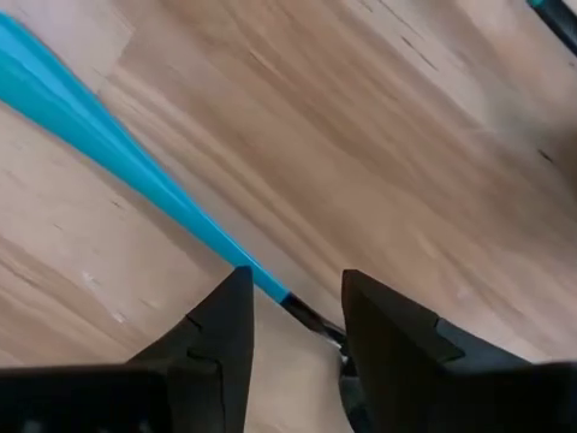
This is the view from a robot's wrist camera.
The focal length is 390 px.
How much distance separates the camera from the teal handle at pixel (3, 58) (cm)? 9.9
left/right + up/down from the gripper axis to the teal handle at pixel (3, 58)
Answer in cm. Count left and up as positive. [8.0, 5.9]
